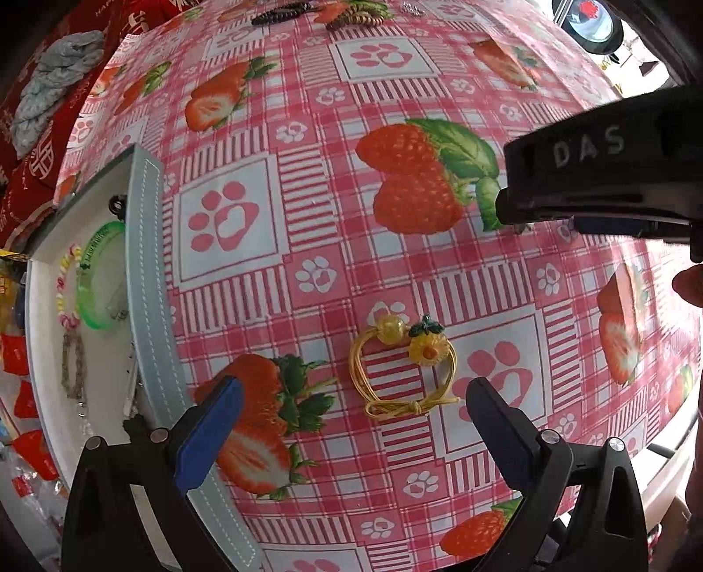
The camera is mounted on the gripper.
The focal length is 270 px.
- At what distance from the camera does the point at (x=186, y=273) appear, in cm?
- 13.5 centimeters
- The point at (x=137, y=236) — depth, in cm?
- 11.2 centimeters
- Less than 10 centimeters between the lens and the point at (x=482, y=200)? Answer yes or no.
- no
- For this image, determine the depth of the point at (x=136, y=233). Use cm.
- 11.1 centimeters
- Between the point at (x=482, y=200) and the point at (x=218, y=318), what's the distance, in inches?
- 6.2 inches
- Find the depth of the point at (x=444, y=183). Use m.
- 0.133 meters
